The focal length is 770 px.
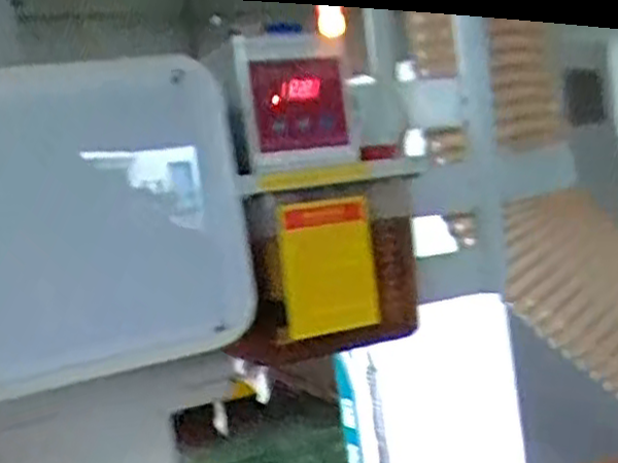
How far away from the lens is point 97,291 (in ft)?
1.894

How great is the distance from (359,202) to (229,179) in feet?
0.363

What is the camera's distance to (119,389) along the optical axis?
0.626 m

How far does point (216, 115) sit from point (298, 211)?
0.101 metres

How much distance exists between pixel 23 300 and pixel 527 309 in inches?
21.01

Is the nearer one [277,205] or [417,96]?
[277,205]

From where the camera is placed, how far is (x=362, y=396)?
2047mm

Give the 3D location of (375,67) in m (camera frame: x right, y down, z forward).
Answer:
(0.085, -0.210, 0.989)

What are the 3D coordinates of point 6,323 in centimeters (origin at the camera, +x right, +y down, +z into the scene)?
(-24.1, 7.4, 61.0)

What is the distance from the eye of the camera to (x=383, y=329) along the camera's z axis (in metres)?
0.599

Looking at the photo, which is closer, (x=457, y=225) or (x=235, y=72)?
(x=235, y=72)

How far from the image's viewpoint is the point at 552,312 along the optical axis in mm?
836

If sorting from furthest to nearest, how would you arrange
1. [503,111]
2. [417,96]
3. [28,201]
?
[417,96], [503,111], [28,201]

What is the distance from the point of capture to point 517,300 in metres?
0.865

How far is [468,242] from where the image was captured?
2.977ft

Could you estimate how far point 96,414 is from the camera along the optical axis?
0.621m

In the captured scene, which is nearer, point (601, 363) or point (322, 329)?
point (322, 329)

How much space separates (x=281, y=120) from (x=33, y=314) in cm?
24.8

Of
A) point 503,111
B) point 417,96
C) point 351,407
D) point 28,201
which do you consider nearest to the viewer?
point 28,201

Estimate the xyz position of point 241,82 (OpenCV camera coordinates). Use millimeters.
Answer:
(-50, -109, 566)

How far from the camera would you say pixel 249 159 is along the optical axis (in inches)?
22.01

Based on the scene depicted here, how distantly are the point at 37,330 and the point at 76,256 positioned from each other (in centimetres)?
8.4

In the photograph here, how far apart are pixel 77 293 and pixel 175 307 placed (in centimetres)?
8.4
